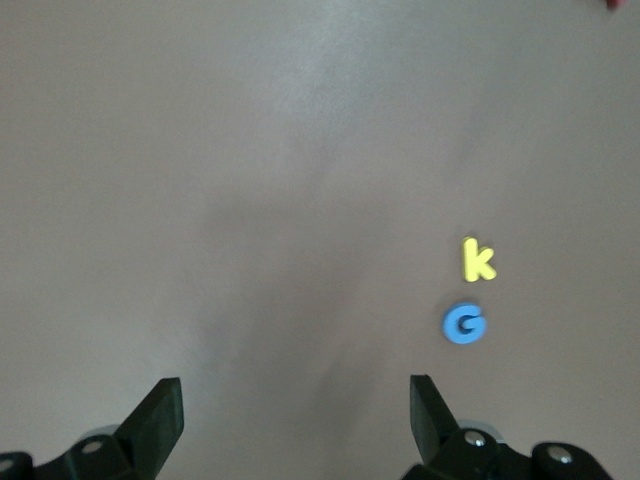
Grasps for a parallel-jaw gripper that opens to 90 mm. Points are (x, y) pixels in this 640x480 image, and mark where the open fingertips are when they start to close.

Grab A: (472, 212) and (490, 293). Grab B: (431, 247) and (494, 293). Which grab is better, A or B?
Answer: A

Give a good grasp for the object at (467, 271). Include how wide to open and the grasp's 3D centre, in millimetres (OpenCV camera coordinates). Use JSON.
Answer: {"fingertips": [[445, 230], [506, 279]], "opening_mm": 67, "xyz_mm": [120, 10, 302]}

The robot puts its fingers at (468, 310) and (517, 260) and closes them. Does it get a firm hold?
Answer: No

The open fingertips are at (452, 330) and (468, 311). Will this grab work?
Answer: No

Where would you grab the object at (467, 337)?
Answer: [[437, 345], [484, 295]]

